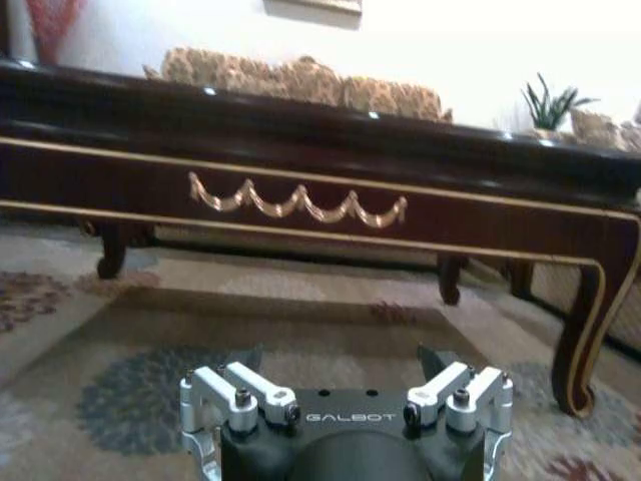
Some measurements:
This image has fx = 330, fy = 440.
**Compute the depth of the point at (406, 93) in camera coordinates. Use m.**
2.373 m

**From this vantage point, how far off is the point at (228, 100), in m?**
0.611 m

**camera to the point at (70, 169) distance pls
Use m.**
0.626 m

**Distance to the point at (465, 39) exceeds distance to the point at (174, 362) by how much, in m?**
1.795 m

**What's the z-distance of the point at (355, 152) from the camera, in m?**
0.676 m

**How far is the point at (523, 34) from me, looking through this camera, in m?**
2.687 m

